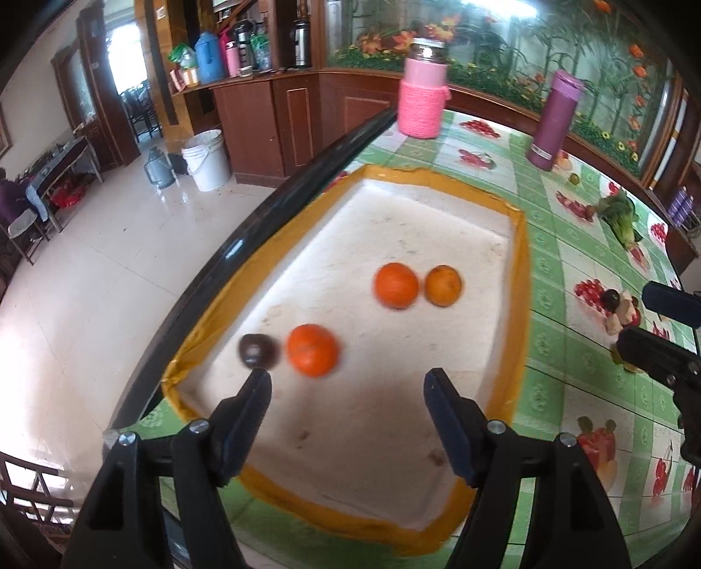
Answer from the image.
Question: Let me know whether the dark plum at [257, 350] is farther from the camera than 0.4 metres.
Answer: no

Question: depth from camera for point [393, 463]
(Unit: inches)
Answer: roughly 5.6 inches

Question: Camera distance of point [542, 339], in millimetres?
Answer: roughly 192 millimetres

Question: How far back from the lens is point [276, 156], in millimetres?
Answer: roughly 1331 millimetres

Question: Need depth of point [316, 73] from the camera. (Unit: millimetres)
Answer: roughly 962 millimetres

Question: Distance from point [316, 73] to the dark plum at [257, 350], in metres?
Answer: roughly 1.404 metres

